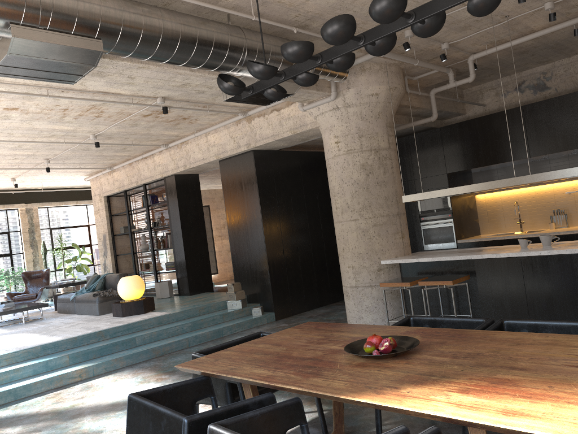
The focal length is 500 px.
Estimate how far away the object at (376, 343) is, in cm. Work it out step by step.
Edge pixels: (376, 334), (368, 353)
True span ~ 12.0 cm
Span in the image = sqrt((376 - 368)**2 + (353 - 334)**2) = 21 px
Depth = focal length * true span / span in the image = 500 * 12.0 / 21 = 285.7 cm
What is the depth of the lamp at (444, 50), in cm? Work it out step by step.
Edge pixels: (445, 42), (443, 62)
True span ~ 28.2 cm
Span in the image = sqrt((445 - 443)**2 + (62 - 42)**2) = 20 px
Depth = focal length * true span / span in the image = 500 * 28.2 / 20 = 705.0 cm
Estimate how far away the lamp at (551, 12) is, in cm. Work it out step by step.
Edge pixels: (548, 1), (552, 21)
True span ~ 24.3 cm
Span in the image = sqrt((552 - 548)**2 + (21 - 1)**2) = 20 px
Depth = focal length * true span / span in the image = 500 * 24.3 / 20 = 607.5 cm
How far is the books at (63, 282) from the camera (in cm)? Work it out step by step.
Edge pixels: (52, 284), (74, 281)
True span ~ 47.3 cm
Span in the image = sqrt((74 - 52)**2 + (284 - 281)**2) = 22 px
Depth = focal length * true span / span in the image = 500 * 47.3 / 22 = 1075.0 cm
